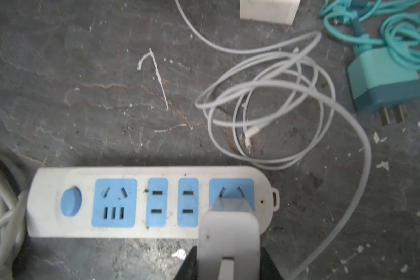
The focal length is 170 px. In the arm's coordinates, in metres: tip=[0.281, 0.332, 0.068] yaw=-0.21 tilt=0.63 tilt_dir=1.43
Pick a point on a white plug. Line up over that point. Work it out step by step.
White plug: pixel (230, 236)
Where the gripper would land: (227, 254)
Error right in the image: about 0.002 m
Error up in the image: about 0.015 m
Image right, in the arm's axes = (cos(yaw), sin(yaw)) = (cos(-0.21), sin(-0.21)) = (0.978, -0.208)
Image up, in the arm's axes = (-sin(yaw), cos(yaw)) = (0.208, 0.978)
Move = error right * image right + error up * image up = 0.002 * (0.978, -0.208) + 0.015 * (0.208, 0.978) = (0.005, 0.014) m
New position = tip + move = (0.281, 0.332) + (0.005, 0.014) = (0.286, 0.346) m
Distance to move = sqrt(0.005^2 + 0.014^2) = 0.015 m
Lined up to begin with (within 0.02 m)? 0.015 < 0.02, so yes
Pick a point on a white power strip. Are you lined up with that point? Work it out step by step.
White power strip: pixel (149, 201)
Where the gripper would land: (227, 254)
Error right in the image: about -0.058 m
Error up in the image: about 0.024 m
Image right, in the arm's axes = (cos(yaw), sin(yaw)) = (cos(-0.21), sin(-0.21)) = (0.978, -0.208)
Image up, in the arm's axes = (-sin(yaw), cos(yaw)) = (0.208, 0.978)
Move = error right * image right + error up * image up = -0.058 * (0.978, -0.208) + 0.024 * (0.208, 0.978) = (-0.052, 0.036) m
New position = tip + move = (0.281, 0.332) + (-0.052, 0.036) = (0.229, 0.368) m
Distance to move = sqrt((-0.052)^2 + 0.036^2) = 0.063 m
Lined up (within 0.02 m)? 0.063 >= 0.02, so no
